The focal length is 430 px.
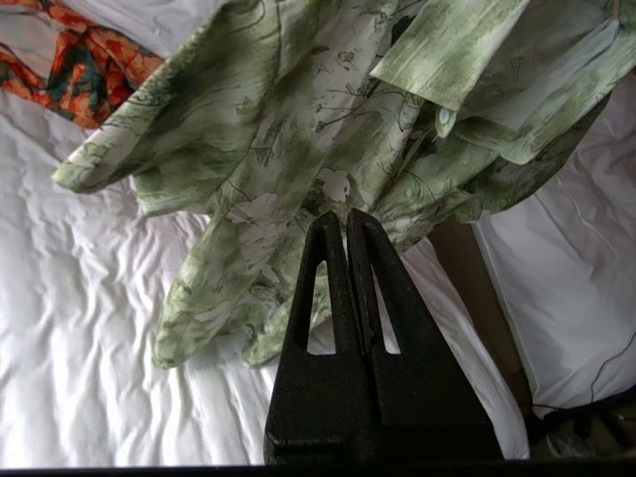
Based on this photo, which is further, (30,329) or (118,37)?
(118,37)

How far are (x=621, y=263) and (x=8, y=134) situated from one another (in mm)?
1657

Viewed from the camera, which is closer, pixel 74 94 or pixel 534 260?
pixel 74 94

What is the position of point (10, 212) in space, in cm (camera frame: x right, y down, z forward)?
(-53.1, -4.4, 71.5)

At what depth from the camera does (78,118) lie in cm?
86.4

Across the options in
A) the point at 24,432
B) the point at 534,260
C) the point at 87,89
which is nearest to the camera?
the point at 24,432

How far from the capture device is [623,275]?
1336 mm

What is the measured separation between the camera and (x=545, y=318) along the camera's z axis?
4.605ft

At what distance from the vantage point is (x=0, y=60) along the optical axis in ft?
2.75

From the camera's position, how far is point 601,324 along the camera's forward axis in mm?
1292

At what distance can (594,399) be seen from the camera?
4.511 ft

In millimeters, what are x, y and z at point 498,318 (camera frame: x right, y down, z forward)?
(659, 296, 1580)

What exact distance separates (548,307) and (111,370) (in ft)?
4.27

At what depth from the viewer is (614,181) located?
1610mm

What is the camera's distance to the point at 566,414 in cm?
143.3

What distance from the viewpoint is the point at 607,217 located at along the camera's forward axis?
1.47m

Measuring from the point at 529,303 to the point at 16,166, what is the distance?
1.48m

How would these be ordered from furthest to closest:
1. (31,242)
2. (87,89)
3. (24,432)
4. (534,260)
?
(534,260), (87,89), (31,242), (24,432)

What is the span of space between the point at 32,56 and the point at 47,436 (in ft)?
2.42

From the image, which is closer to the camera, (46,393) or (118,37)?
(46,393)

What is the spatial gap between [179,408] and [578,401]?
130.4 centimetres

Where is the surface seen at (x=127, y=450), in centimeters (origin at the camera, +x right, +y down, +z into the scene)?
(-27.5, 30.5, 59.9)

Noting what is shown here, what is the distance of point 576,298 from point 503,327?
0.30m
